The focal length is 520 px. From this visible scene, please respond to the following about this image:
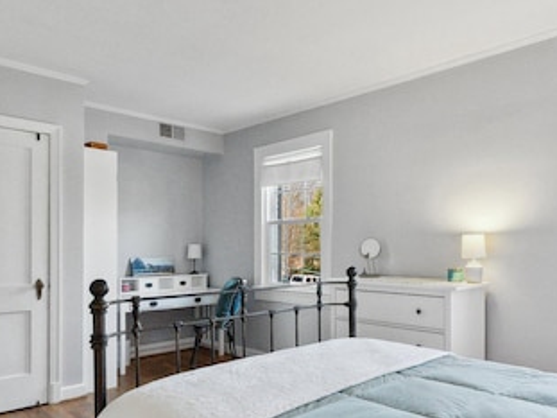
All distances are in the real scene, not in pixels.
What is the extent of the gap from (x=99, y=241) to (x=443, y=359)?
126 inches

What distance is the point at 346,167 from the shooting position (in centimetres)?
449

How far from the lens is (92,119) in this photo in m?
4.87

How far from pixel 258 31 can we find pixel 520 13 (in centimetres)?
151

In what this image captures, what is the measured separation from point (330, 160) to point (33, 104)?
2.33m

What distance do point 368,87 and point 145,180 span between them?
2705 millimetres

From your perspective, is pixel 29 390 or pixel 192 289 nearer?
pixel 29 390

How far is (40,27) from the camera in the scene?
3.32 metres

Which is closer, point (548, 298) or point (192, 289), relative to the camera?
point (548, 298)

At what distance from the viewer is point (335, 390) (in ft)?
5.25

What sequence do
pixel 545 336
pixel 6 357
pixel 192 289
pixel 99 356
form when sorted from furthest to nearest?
pixel 192 289 → pixel 6 357 → pixel 545 336 → pixel 99 356

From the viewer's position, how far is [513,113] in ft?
11.0

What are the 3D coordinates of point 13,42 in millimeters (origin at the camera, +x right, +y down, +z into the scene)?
(-1645, -1024, 3554)

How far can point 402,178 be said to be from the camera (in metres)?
4.03

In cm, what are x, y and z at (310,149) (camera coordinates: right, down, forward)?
(32, -53, 483)

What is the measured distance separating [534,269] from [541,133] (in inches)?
33.8

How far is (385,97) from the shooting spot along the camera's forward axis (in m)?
4.19

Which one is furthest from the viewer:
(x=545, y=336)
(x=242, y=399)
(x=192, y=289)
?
(x=192, y=289)

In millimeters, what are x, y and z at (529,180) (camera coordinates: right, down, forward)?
(1616, -179, 3224)

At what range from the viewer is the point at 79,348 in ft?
13.5

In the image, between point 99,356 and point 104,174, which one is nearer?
point 99,356

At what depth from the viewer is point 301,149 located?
4.89m

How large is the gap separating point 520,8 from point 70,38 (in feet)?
8.76
